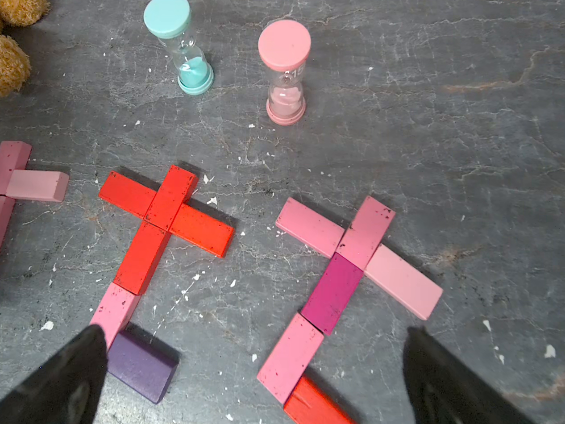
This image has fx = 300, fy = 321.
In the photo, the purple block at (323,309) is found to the right of the gripper.
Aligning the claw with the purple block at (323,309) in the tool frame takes 5 cm right and 13 cm down.
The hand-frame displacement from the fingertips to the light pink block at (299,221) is 4 cm right, 8 cm down and 17 cm forward.
